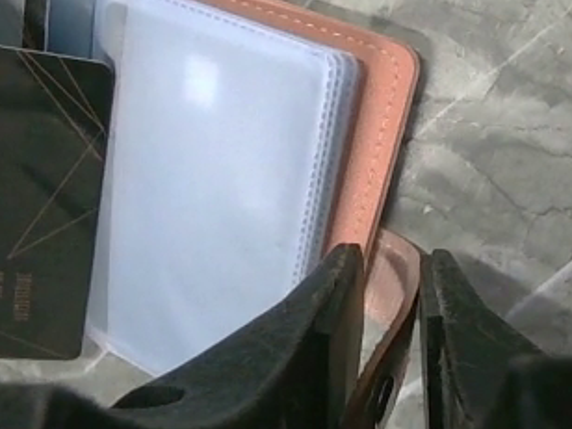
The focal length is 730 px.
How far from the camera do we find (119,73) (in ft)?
0.547

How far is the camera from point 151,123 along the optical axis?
0.545ft

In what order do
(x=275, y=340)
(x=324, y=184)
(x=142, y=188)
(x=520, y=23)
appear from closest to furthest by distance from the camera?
(x=275, y=340) < (x=520, y=23) < (x=324, y=184) < (x=142, y=188)

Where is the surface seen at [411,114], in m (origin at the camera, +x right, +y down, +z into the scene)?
(0.026, -0.020, 0.147)

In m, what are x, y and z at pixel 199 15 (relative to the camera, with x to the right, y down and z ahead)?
(-0.017, -0.041, 0.153)

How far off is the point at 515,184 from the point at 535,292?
2.4 centimetres

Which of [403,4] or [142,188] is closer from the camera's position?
[403,4]

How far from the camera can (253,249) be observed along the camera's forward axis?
164mm

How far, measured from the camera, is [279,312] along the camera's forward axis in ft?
0.359

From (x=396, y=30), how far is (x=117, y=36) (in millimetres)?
62

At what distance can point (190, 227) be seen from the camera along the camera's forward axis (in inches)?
6.71

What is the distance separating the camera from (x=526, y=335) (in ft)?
0.497

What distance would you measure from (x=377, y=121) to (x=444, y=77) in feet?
0.054

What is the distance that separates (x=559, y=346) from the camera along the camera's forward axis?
14.9cm

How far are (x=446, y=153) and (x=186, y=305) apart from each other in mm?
73

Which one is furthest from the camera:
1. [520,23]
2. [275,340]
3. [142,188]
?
[142,188]

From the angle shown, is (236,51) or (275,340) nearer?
(275,340)

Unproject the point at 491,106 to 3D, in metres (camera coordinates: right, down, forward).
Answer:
(0.040, -0.021, 0.139)

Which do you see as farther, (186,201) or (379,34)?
(186,201)

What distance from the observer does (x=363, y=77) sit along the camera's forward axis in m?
0.146

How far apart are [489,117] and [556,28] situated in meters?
0.022

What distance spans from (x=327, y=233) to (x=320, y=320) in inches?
2.24

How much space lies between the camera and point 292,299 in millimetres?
116
